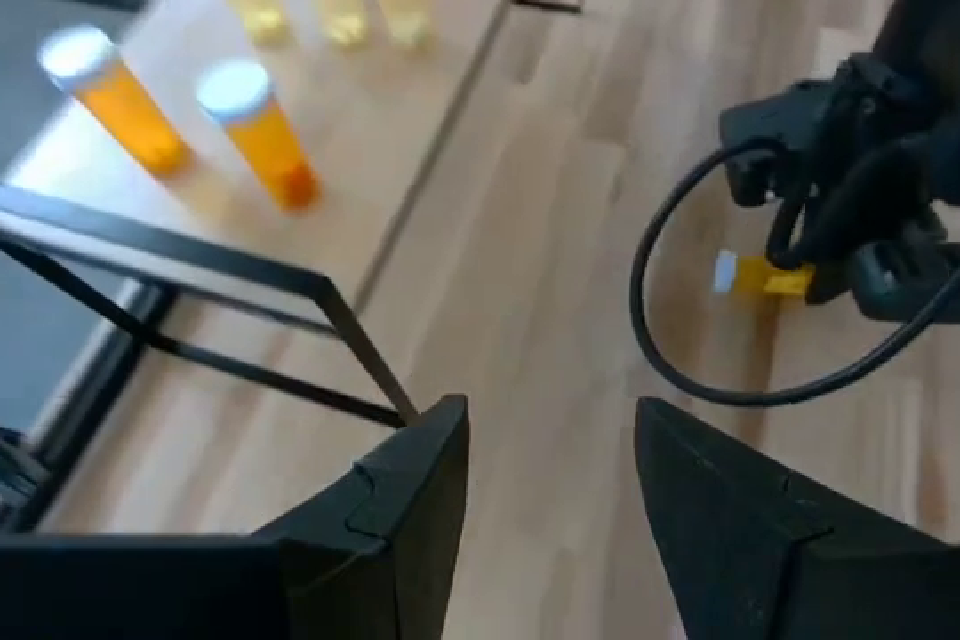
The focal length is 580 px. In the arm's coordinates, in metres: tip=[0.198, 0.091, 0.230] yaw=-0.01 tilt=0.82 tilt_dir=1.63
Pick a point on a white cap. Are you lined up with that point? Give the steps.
White cap: at (235, 86)
Going straight down, the gripper lands at: (563, 555)
Error right in the image ≈ -0.110 m
Error up in the image ≈ 0.137 m
Image right, in the arm's axes = (cos(yaw), sin(yaw)) = (cos(-0.01), sin(-0.01)) = (1.000, -0.010)
Image up, in the arm's axes = (-sin(yaw), cos(yaw)) = (0.010, 1.000)
Move = error right × image right + error up × image up = -0.110 × (1.000, -0.010) + 0.137 × (0.010, 1.000) = (-0.109, 0.138) m
New position = tip + move = (0.198, 0.091) + (-0.109, 0.138) = (0.089, 0.229) m
Length of the move = √((-0.109)² + 0.138²) = 0.176 m
Lined up (within 0.02 m)? 0.176 ≥ 0.02, so no
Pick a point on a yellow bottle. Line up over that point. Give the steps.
Yellow bottle: at (82, 63)
Going straight down, the gripper lands at: (563, 555)
Error right in the image ≈ -0.173 m
Error up in the image ≈ 0.153 m
Image right, in the arm's axes = (cos(yaw), sin(yaw)) = (cos(-0.01), sin(-0.01)) = (1.000, -0.010)
Image up, in the arm's axes = (-sin(yaw), cos(yaw)) = (0.010, 1.000)
Move = error right × image right + error up × image up = -0.173 × (1.000, -0.010) + 0.153 × (0.010, 1.000) = (-0.171, 0.155) m
New position = tip + move = (0.198, 0.091) + (-0.171, 0.155) = (0.027, 0.246) m
Length of the move = √((-0.171)² + 0.155²) = 0.231 m
Lined up before the move (within 0.02 m)? 0.231 ≥ 0.02, so no
